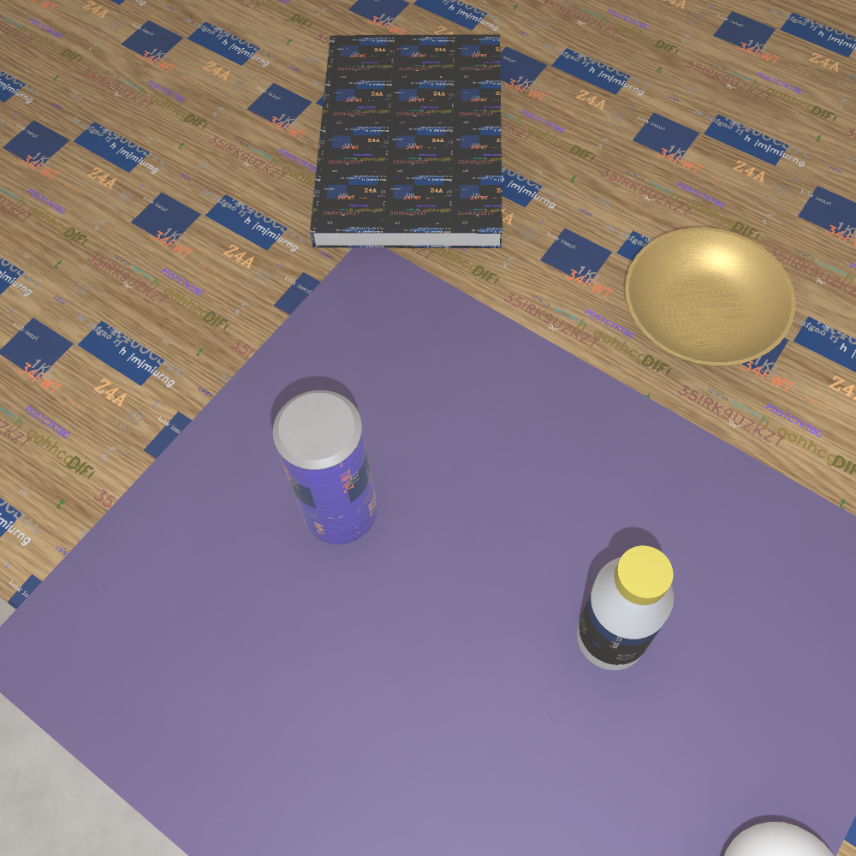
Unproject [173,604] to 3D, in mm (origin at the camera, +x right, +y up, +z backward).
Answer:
(-175, -121, -658)

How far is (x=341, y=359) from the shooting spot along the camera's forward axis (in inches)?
29.33

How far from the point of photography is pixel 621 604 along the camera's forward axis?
53.8 centimetres

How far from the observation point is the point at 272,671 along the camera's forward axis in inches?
25.01

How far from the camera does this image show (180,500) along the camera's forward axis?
2.277 feet

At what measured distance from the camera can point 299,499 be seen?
2.026 feet

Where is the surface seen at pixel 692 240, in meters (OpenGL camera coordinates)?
(0.210, 0.148, -0.762)

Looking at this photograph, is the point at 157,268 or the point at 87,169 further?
the point at 87,169

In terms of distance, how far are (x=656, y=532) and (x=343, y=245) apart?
0.344m

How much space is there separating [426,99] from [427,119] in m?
0.023

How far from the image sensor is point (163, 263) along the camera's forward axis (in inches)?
31.24

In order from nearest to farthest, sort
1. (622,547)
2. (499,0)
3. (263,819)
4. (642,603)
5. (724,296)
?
1. (642,603)
2. (263,819)
3. (622,547)
4. (724,296)
5. (499,0)

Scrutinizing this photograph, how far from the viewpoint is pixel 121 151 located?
852 mm

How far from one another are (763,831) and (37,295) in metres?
0.654

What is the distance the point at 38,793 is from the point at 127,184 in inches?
34.28

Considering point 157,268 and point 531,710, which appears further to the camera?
point 157,268

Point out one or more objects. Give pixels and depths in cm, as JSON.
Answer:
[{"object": "bottle", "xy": [626, 608], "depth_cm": 53.8}, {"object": "can", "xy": [327, 466], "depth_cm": 55.9}]

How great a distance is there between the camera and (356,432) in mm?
566
